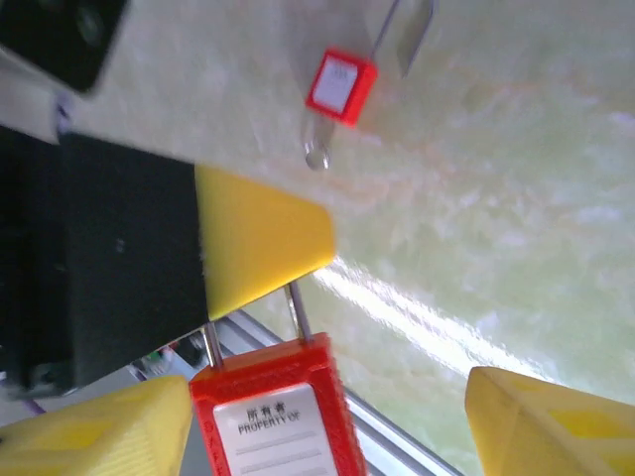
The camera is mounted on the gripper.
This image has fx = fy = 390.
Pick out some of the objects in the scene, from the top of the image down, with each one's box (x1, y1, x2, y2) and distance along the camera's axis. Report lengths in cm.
1. red safety padlock: [303, 0, 437, 170], 27.7 cm
2. red safety padlock: [190, 283, 367, 476], 9.9 cm

